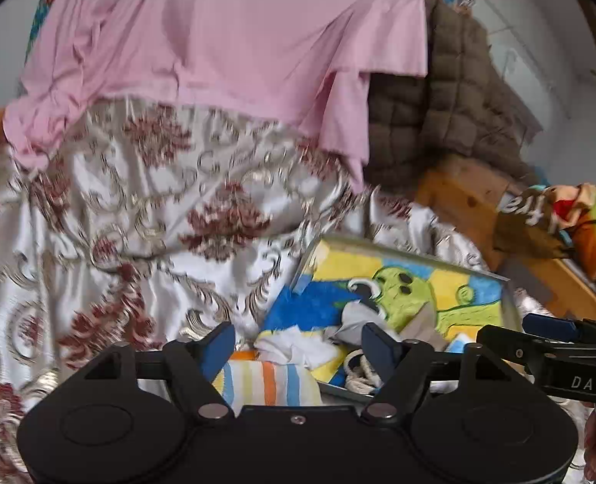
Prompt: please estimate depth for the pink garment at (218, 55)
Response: 71.7 centimeters

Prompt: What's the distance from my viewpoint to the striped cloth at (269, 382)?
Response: 23.0 centimeters

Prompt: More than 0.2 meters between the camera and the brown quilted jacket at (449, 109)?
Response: yes

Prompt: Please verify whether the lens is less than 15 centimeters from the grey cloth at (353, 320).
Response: no

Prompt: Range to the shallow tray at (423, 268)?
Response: 44.2 centimeters

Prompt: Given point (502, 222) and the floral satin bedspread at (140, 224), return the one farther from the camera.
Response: point (502, 222)

